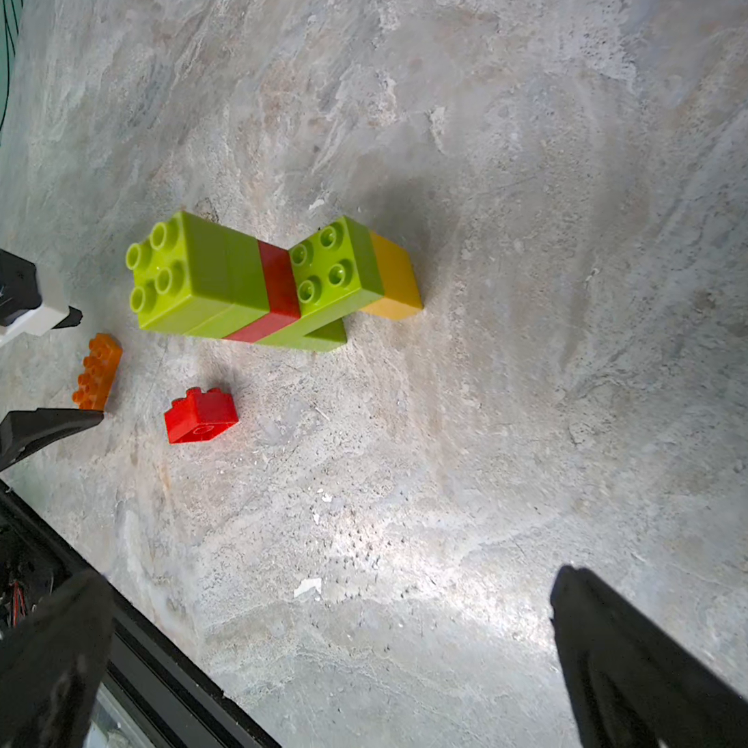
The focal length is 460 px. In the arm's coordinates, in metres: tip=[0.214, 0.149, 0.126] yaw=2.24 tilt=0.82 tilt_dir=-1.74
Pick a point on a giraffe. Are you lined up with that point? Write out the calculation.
Giraffe: at (264, 284)
Where the gripper would land, going straight down: (498, 490)
Gap right in the image ~ -0.069 m
Gap up in the image ~ 0.079 m
Image right, in the arm's axes = (cos(yaw), sin(yaw)) = (cos(2.24), sin(2.24)) = (-0.620, 0.784)
Image up, in the arm's axes = (-sin(yaw), cos(yaw)) = (-0.784, -0.620)
Move = gap right * image right + gap up * image up = -0.069 * (-0.620, 0.784) + 0.079 * (-0.784, -0.620) = (-0.019, -0.103) m
Target = tip + move = (0.214, 0.149) + (-0.019, -0.103) = (0.195, 0.046) m
Length of the move = sqrt((-0.019)**2 + (-0.103)**2) = 0.105 m
Lined up (within 0.02 m)? 0.105 >= 0.02, so no
